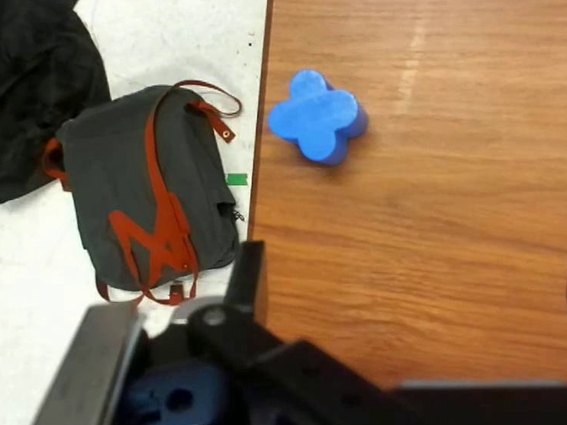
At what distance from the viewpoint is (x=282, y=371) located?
0.09 meters

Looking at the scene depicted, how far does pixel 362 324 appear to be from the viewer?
0.30m

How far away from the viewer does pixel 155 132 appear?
3.465 ft

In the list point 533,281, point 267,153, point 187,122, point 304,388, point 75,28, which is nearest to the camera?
point 304,388

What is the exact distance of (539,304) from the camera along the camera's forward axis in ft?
0.90

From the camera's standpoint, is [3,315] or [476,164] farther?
[3,315]

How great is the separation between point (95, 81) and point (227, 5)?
309 millimetres

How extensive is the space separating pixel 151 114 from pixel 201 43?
0.617 feet

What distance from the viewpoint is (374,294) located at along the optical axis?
0.974 ft

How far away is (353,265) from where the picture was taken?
0.30m

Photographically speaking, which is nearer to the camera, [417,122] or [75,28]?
[417,122]

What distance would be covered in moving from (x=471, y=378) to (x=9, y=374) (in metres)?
1.22

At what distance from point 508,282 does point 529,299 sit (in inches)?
0.50

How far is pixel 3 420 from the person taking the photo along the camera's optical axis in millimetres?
1268

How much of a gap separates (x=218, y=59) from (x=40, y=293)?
626 mm

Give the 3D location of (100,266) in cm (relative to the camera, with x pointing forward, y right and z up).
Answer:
(112.3, -35.6, -10.5)

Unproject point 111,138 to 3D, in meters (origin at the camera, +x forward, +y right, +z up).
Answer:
(1.075, -0.321, 0.140)

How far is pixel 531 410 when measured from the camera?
8.8 cm

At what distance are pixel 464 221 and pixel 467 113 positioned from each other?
0.184 feet

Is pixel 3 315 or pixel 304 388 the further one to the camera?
pixel 3 315

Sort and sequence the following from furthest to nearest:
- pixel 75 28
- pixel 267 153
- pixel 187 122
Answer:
pixel 75 28 → pixel 187 122 → pixel 267 153

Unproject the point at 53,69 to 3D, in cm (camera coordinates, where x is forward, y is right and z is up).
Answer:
(114.0, -45.4, 28.6)

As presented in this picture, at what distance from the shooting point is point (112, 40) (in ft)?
3.83
